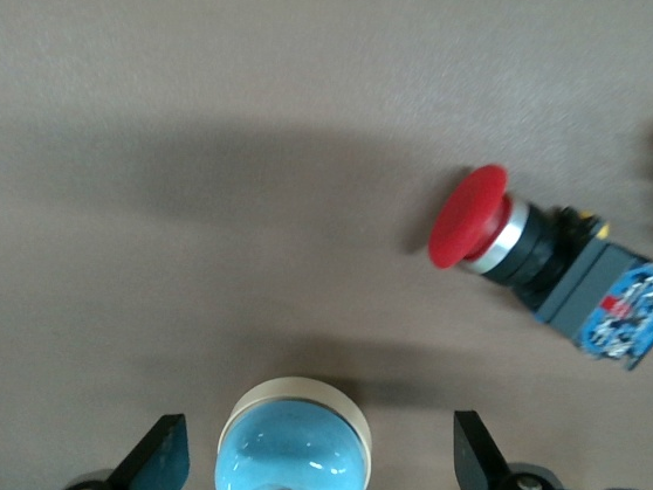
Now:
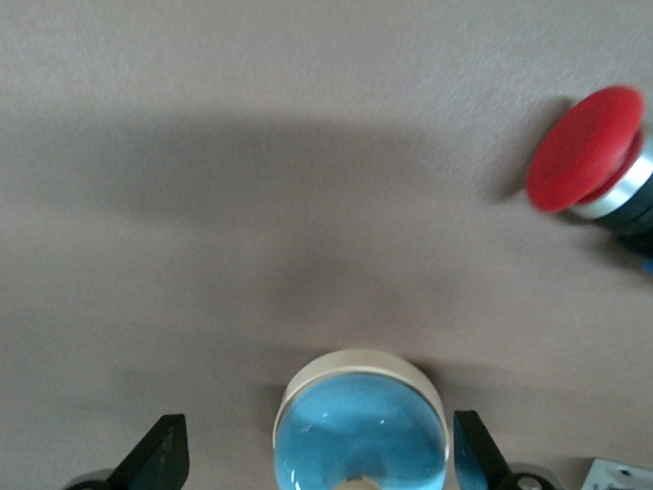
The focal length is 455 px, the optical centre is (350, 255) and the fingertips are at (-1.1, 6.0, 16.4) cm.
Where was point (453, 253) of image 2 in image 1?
[378, 290]
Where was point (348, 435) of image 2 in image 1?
[278, 454]
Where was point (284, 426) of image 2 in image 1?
[226, 442]
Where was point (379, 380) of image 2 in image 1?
[309, 406]
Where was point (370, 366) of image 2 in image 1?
[303, 393]
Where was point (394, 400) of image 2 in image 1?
[320, 425]
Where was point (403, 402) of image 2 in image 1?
[327, 427]
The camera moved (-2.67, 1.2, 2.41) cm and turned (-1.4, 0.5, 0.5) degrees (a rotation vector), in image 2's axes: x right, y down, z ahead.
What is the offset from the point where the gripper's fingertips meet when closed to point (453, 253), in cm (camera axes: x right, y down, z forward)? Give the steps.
Same point in image 1: (378, 290)
Lens distortion: small
Corrected for the turn = (378, 290) rotated by (1.4, -0.5, -0.5) degrees = (374, 279)
Disparity in x = 374 - 453 = -79 px
Pixels from centre = 374 - 350 = 24 px
Depth = (focal length * move right - pixels from centre * move ahead) / disparity = (455 * (-2.67) - 24 * 2.41) / (-79) = (-1214.85 - 57.84) / (-79) = -1272.69 / (-79) = 16.1 cm
Right of the camera = (x - centre x) * depth / focal length = (453 - 350) * 16.1 / 455 = 3.6 cm
Down from the camera = (y - centre y) * depth / focal length = (253 - 255) * 16.1 / 455 = -0.1 cm
Offset = (right, down, depth) - fingertips = (3.6, -0.1, 16.1) - (-1.1, 6.0, 16.4) = (4.7, -6.1, -0.3) cm
Between the fingers? no
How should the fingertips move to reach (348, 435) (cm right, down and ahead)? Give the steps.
Same point in image 1: (278, 454)
Lens distortion: small
Corrected for the turn = (278, 454) rotated by (1.4, -0.5, -0.5) degrees = (276, 442)
Disparity in x = 276 - 348 = -72 px
Pixels from centre = 276 - 350 = -74 px
Depth = (focal length * move right - pixels from centre * move ahead) / disparity = (455 * (-2.67) - (-74) * 2.41) / (-72) = (-1214.85 - (-178.34)) / (-72) = -1036.51 / (-72) = 14.4 cm
Right of the camera = (x - centre x) * depth / focal length = (348 - 350) * 14.4 / 455 = -0.1 cm
Down from the camera = (y - centre y) * depth / focal length = (435 - 255) * 14.4 / 455 = 5.7 cm
Offset = (right, down, depth) - fingertips = (-0.1, 5.7, 14.4) - (-1.1, 6.0, 16.4) = (1.0, -0.3, -2.0) cm
Between the fingers? yes
